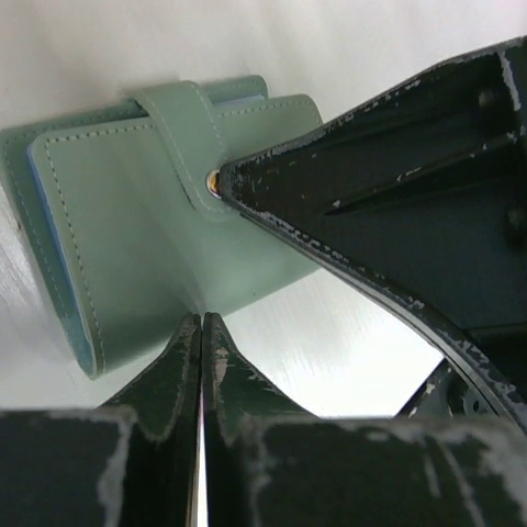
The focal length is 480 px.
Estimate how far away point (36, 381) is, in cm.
14.4
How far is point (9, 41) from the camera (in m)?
0.136
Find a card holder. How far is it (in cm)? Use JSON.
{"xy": [147, 255], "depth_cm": 14.2}
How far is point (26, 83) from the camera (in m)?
0.139
